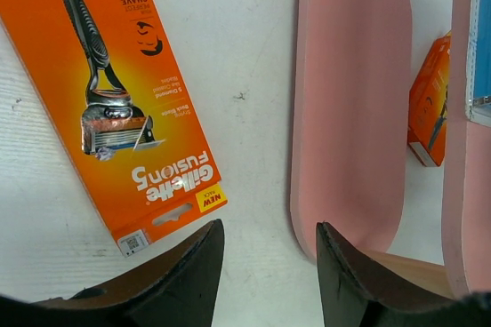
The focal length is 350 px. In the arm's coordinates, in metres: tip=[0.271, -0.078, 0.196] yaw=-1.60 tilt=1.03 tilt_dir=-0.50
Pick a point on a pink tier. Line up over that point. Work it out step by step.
Pink tier: pixel (354, 13)
Where the gripper would land: (158, 205)
Error right in the picture ≈ 0.211 m
Error up in the picture ≈ 0.209 m
Picture right, in the arm's axes = (cos(yaw), sin(yaw)) = (cos(-1.60), sin(-1.60)) = (-0.029, -1.000)
Picture up, in the arm's axes = (-sin(yaw), cos(yaw)) = (1.000, -0.029)
Move = error right · picture right + error up · picture up = 0.211 · (-0.029, -1.000) + 0.209 · (1.000, -0.029) = (0.203, -0.217) m
Goal = tip + move = (0.271, -0.078) + (0.203, -0.217) = (0.474, -0.295) m
Length of the move = √(0.203² + (-0.217)²) = 0.297 m
Lined up to begin with (within 0.02 m)? 0.297 ≥ 0.02, so no
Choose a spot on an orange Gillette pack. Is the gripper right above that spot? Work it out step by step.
Orange Gillette pack: pixel (87, 35)
Where the gripper would land: (158, 205)
Error right in the picture ≈ -0.052 m
Error up in the picture ≈ 0.121 m
Picture right, in the arm's axes = (cos(yaw), sin(yaw)) = (cos(-1.60), sin(-1.60)) = (-0.029, -1.000)
Picture up, in the arm's axes = (-sin(yaw), cos(yaw)) = (1.000, -0.029)
Move = error right · picture right + error up · picture up = -0.052 · (-0.029, -1.000) + 0.121 · (1.000, -0.029) = (0.123, 0.048) m
Goal = tip + move = (0.271, -0.078) + (0.123, 0.048) = (0.394, -0.030) m
Length of the move = √(0.123² + 0.048²) = 0.132 m
Lined up (within 0.02 m)? 0.132 ≥ 0.02, so no
